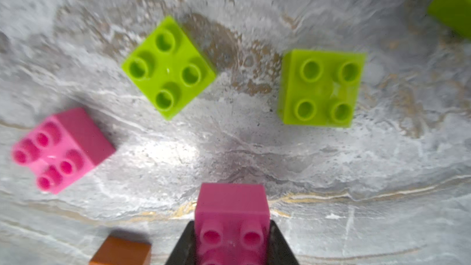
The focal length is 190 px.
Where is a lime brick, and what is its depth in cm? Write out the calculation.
Position in the image: (167, 67)
Edge pixels: (141, 91), (194, 45)
Span in the image = sqrt((194 - 141)^2 + (91 - 45)^2) = 70 px
True span ≈ 3.1 cm
Distance from the camera = focal length * true span / span in the image = 190 * 3.1 / 70 = 8.4 cm
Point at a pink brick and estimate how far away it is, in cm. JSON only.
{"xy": [65, 147], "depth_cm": 9.9}
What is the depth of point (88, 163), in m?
0.100
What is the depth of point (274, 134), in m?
0.114
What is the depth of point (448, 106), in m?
0.106
